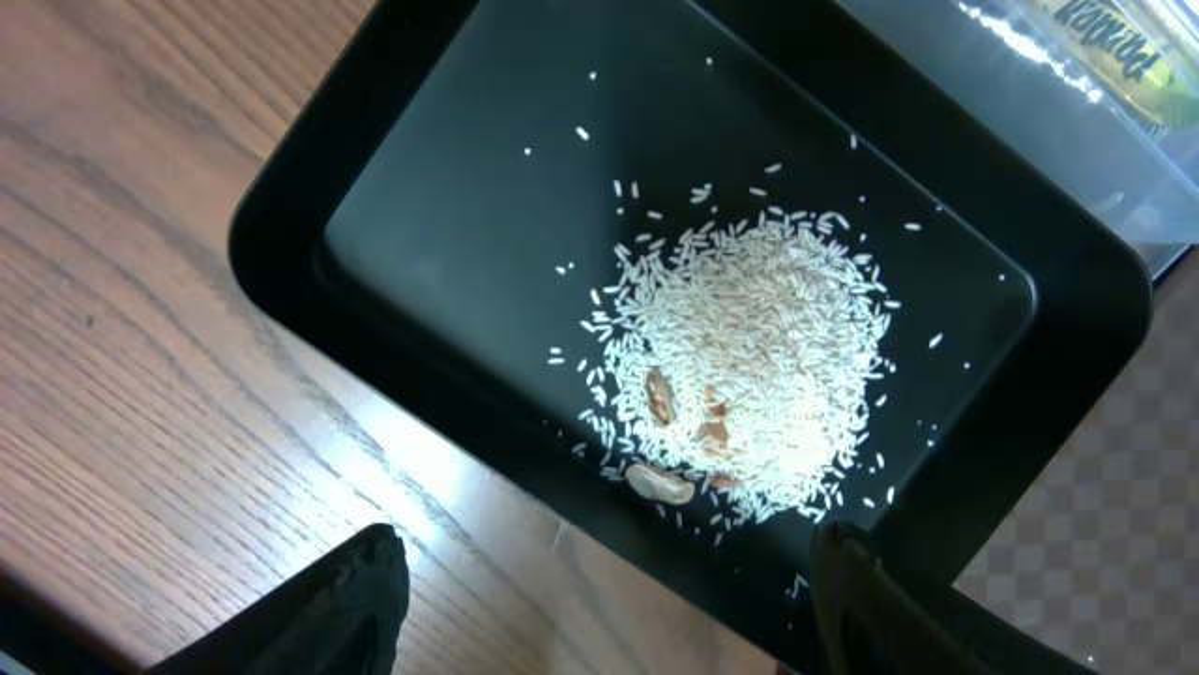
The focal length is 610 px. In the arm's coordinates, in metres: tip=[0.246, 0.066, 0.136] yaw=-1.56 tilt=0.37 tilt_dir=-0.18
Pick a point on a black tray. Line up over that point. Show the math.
Black tray: at (409, 225)
Going straight down, the gripper lands at: (574, 391)
Gap right in the picture ≈ -0.062 m
Gap up in the picture ≈ 0.063 m
Picture right, in the arm's axes = (cos(yaw), sin(yaw)) = (cos(-1.56), sin(-1.56)) = (0.011, -1.000)
Picture up, in the arm's axes = (-sin(yaw), cos(yaw)) = (1.000, 0.011)
Move = gap right × picture right + gap up × picture up = -0.062 × (0.011, -1.000) + 0.063 × (1.000, 0.011) = (0.062, 0.063) m
Goal = tip + move = (0.246, 0.066) + (0.062, 0.063) = (0.308, 0.129) m
Distance to move = √(0.062² + 0.063²) = 0.088 m
Already lined up (within 0.02 m)? 0.088 ≥ 0.02, so no
